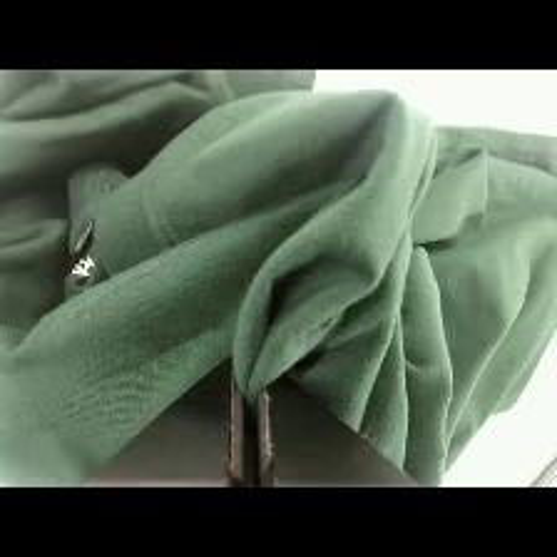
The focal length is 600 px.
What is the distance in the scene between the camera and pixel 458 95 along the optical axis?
327 mm

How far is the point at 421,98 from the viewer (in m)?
0.314
